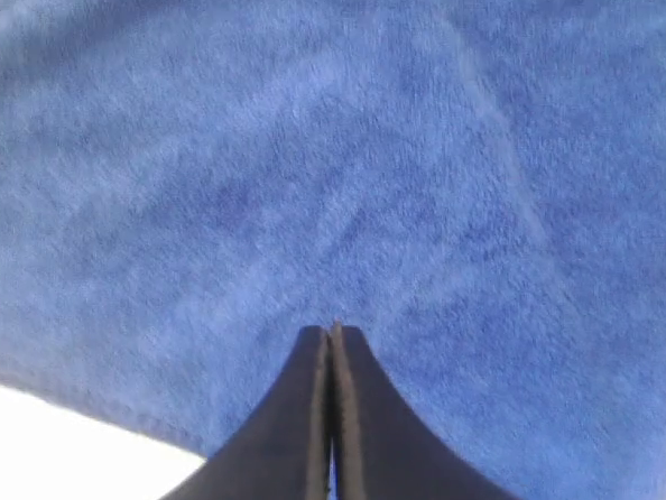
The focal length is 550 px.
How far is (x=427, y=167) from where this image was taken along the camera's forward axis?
17.2 cm

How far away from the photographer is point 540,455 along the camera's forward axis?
0.165 meters

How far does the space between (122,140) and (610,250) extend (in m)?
0.155

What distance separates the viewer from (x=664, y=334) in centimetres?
16.6

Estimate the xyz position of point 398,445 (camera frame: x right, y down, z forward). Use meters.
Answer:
(0.009, 0.026, 0.075)

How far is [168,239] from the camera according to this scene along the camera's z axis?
17.7 centimetres

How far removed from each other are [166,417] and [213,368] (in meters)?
0.020

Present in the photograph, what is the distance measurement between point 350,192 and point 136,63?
0.082m

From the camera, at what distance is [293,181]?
173 millimetres

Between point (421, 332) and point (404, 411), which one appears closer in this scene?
point (404, 411)

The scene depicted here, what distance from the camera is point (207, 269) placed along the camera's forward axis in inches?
6.93

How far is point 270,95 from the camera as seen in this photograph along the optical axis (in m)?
0.174

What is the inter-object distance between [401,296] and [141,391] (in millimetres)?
85

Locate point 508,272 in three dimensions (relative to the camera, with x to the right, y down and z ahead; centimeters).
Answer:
(5.3, 0.7, 16.8)

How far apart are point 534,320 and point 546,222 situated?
0.097ft

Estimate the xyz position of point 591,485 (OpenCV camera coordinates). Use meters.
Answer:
(0.073, 0.067, 0.164)

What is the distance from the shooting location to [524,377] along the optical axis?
166 millimetres

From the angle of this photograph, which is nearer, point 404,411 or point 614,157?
point 404,411

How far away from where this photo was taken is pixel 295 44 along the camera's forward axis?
17.5 centimetres

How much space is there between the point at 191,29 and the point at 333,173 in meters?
0.067
